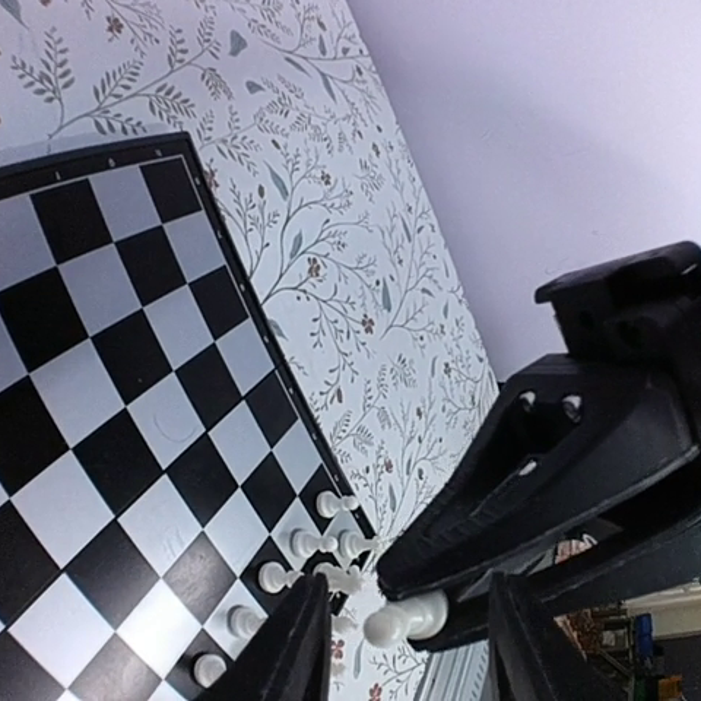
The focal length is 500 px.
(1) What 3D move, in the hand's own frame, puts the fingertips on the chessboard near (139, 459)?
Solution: left: 11.0 centimeters, down: 3.2 centimeters, forward: 7.9 centimeters
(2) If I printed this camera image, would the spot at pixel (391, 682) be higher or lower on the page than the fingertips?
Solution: lower
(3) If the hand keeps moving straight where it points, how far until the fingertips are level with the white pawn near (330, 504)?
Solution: 14.7 centimeters
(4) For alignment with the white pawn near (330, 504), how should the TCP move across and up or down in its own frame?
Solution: left: 4.6 centimeters, down: 11.6 centimeters
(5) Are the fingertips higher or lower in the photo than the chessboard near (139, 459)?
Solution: lower
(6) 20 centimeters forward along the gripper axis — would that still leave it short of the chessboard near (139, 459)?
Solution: nope
